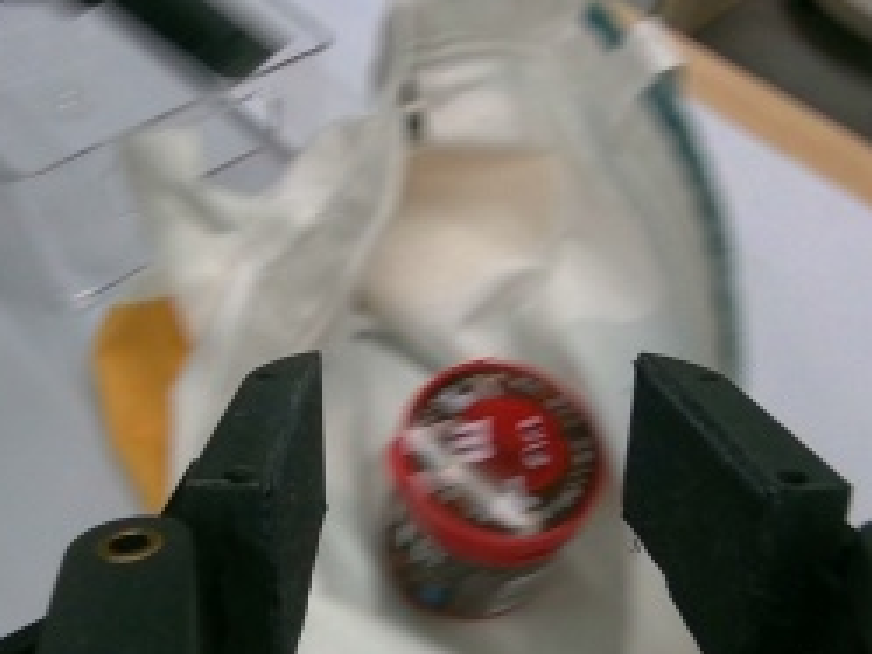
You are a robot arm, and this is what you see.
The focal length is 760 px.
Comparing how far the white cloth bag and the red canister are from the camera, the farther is the white cloth bag.
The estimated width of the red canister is 6.0 cm.
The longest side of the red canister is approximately 9.0 cm.
